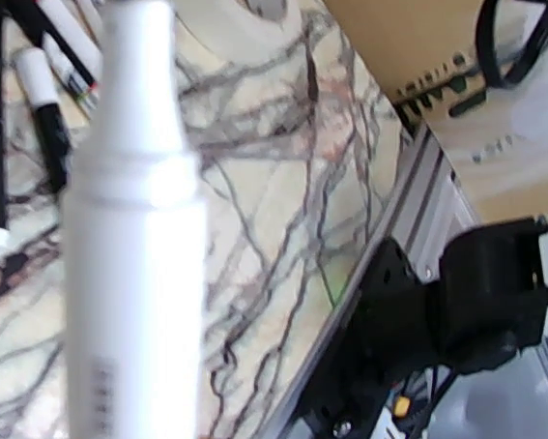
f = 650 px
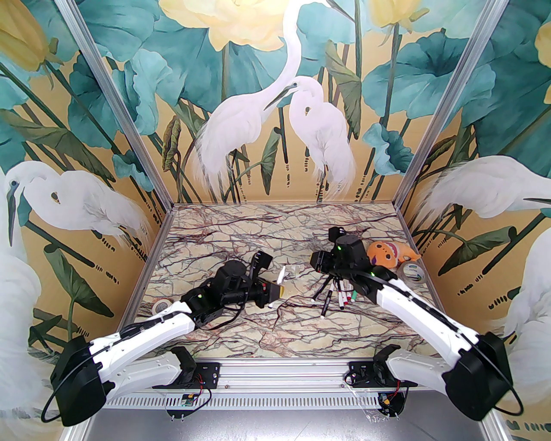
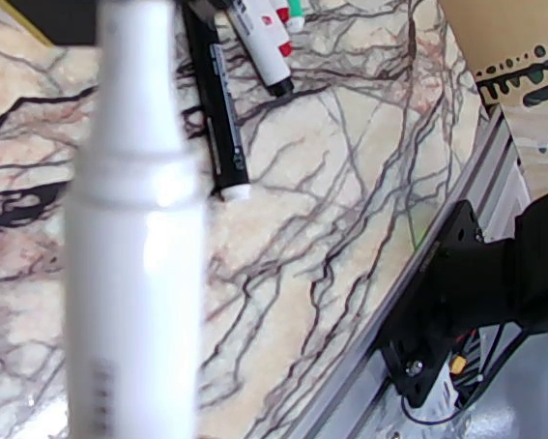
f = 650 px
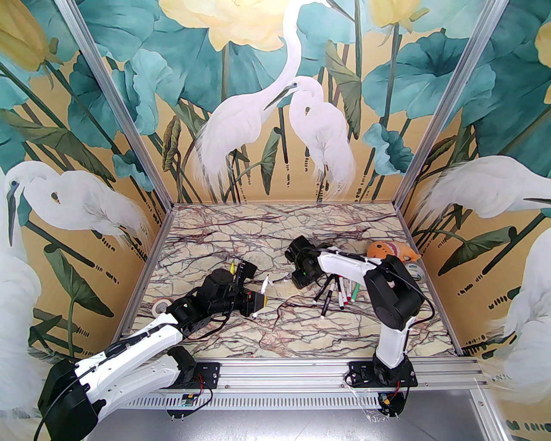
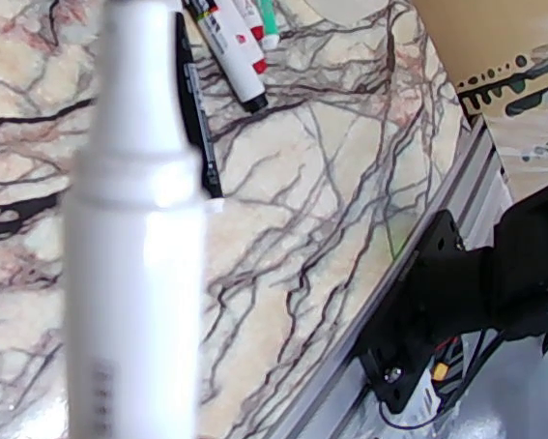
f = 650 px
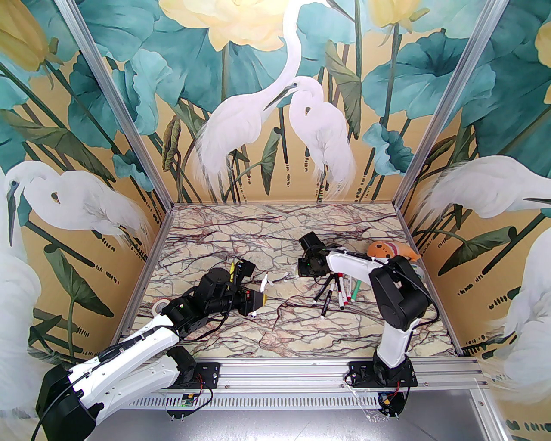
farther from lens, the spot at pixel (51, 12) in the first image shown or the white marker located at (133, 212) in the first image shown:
The spot at pixel (51, 12) in the first image shown.
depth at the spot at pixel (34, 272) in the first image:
11.4 inches.
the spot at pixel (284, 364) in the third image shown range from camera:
13.5 inches.
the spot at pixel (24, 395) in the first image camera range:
10.5 inches.
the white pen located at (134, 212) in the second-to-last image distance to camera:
2.2 inches.
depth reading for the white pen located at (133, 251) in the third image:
2.3 inches.
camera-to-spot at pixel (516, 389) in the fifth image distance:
25.8 inches.
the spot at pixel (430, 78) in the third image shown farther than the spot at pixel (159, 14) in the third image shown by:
19.9 inches.
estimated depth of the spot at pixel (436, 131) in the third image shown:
21.5 inches.
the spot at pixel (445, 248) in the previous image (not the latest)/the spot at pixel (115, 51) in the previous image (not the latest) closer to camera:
The spot at pixel (115, 51) in the previous image (not the latest).
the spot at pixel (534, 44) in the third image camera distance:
26.1 inches.
